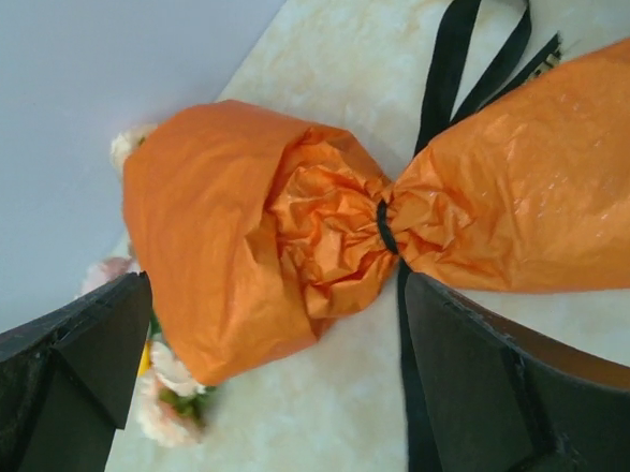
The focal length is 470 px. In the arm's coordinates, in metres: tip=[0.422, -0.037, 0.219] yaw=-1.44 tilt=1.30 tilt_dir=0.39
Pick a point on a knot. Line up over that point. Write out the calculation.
Knot: pixel (389, 240)
Going straight down, the gripper lands at: (496, 326)
Error right in the image: about -0.043 m
Error up in the image: about 0.054 m
Image right, in the arm's axes = (cos(yaw), sin(yaw)) = (cos(-1.44), sin(-1.44)) = (0.130, -0.991)
Image up, in the arm's axes = (-sin(yaw), cos(yaw)) = (0.991, 0.130)
Move = error right * image right + error up * image up = -0.043 * (0.130, -0.991) + 0.054 * (0.991, 0.130) = (0.048, 0.050) m
New position = tip + move = (0.422, -0.037) + (0.048, 0.050) = (0.470, 0.013) m
Length of the move = sqrt(0.048^2 + 0.050^2) = 0.069 m
Already lined up (within 0.02 m)? 0.069 >= 0.02, so no
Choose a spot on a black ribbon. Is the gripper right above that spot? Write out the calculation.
Black ribbon: pixel (439, 117)
Going straight down, the gripper lands at: (496, 326)
Error right in the image: about -0.016 m
Error up in the image: about 0.149 m
Image right, in the arm's axes = (cos(yaw), sin(yaw)) = (cos(-1.44), sin(-1.44)) = (0.130, -0.991)
Image up, in the arm's axes = (-sin(yaw), cos(yaw)) = (0.991, 0.130)
Move = error right * image right + error up * image up = -0.016 * (0.130, -0.991) + 0.149 * (0.991, 0.130) = (0.146, 0.035) m
New position = tip + move = (0.422, -0.037) + (0.146, 0.035) = (0.568, -0.002) m
Length of the move = sqrt(0.146^2 + 0.035^2) = 0.150 m
Lined up (within 0.02 m)? 0.150 >= 0.02, so no
